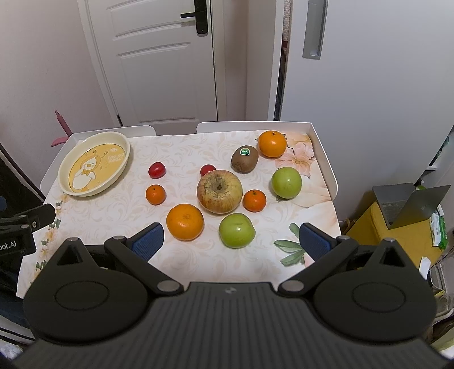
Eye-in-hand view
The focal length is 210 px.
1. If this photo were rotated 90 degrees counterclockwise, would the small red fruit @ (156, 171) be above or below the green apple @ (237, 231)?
below
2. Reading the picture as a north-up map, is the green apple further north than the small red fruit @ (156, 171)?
no
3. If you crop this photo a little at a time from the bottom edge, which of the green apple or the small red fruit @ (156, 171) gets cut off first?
the green apple
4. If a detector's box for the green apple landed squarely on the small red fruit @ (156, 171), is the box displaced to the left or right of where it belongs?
left
